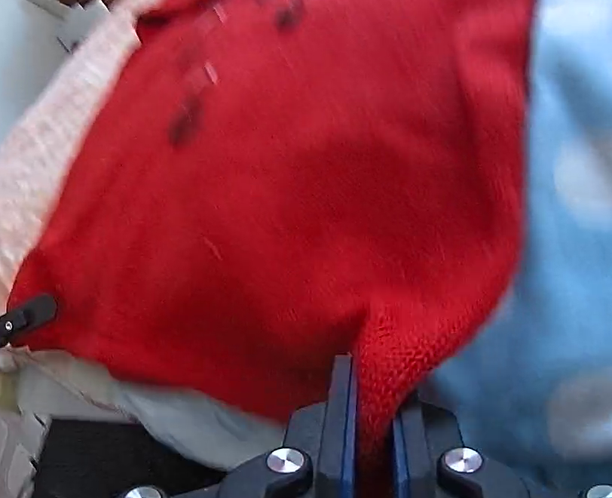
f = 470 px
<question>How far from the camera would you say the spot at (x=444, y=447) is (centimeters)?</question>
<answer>Approximately 8.3cm.</answer>
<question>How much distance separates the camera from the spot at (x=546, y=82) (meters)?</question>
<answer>Approximately 0.140m.</answer>
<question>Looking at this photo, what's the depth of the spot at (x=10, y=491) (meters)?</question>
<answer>Somewhere near 1.132m.</answer>
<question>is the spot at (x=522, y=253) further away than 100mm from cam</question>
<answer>yes</answer>
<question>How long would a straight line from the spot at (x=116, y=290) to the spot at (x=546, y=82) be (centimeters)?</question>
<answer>Straight line: 22.0cm.</answer>
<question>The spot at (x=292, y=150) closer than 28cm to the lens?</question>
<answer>yes</answer>
